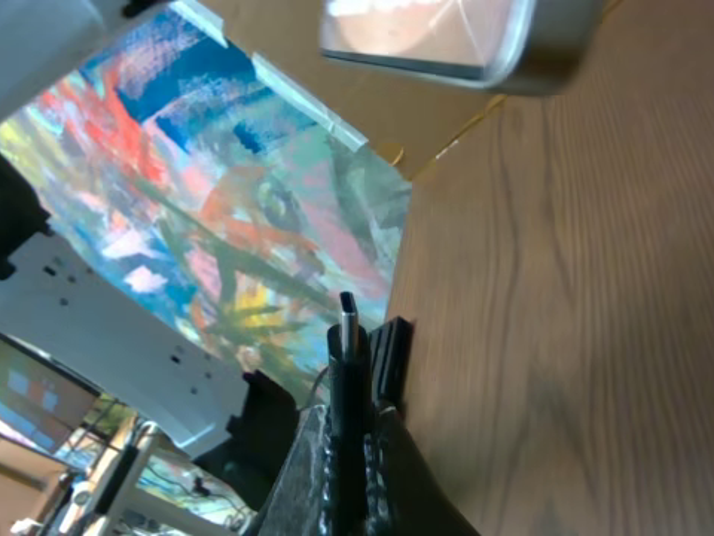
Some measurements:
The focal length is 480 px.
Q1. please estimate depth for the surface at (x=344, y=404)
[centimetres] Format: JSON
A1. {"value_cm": 8.4}

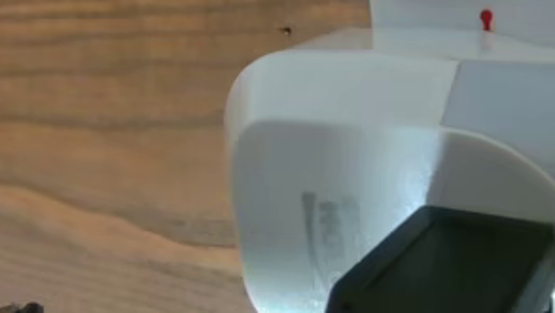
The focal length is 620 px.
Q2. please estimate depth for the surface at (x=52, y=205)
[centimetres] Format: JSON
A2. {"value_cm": 23.2}

